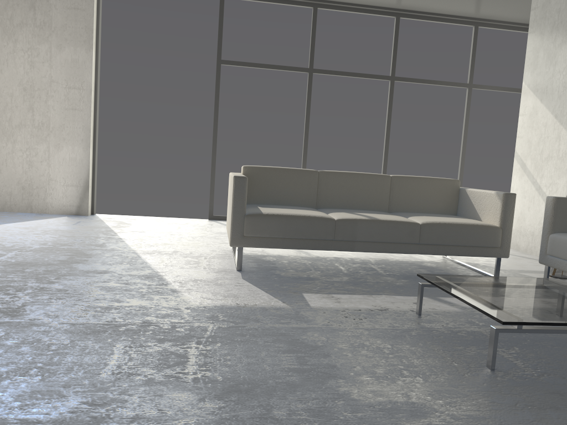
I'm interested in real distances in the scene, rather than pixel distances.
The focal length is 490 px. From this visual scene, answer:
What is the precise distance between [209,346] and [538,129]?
13.1 ft

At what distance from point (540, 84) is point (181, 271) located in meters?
3.71

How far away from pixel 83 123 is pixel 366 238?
342cm

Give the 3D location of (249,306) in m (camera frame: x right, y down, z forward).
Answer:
(-0.16, 0.45, 2.33)

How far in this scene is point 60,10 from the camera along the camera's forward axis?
4.93 m

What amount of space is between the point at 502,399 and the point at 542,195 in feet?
11.2

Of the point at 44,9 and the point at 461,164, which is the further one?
the point at 461,164

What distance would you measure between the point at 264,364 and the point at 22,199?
435 cm

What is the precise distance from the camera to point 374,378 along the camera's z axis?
162 centimetres

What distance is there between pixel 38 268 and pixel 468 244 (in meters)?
2.65

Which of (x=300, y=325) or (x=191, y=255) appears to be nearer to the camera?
(x=300, y=325)

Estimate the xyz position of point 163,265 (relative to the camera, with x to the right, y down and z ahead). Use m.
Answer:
(-0.76, 0.33, 3.08)

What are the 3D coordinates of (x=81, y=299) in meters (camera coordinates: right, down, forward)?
(-0.93, 0.40, 2.26)

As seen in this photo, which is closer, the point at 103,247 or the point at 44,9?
the point at 103,247

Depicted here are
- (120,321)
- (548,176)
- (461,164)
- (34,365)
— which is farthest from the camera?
(461,164)

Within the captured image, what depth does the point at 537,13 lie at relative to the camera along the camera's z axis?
462cm

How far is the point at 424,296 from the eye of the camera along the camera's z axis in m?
2.73

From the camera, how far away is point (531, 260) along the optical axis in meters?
4.20

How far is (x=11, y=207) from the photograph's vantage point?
16.6 ft

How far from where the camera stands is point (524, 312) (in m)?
1.83

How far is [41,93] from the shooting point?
4987 mm

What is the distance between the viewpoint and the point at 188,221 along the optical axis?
17.3 feet

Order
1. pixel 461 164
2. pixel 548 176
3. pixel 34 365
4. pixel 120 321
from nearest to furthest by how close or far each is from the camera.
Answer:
pixel 34 365 < pixel 120 321 < pixel 548 176 < pixel 461 164
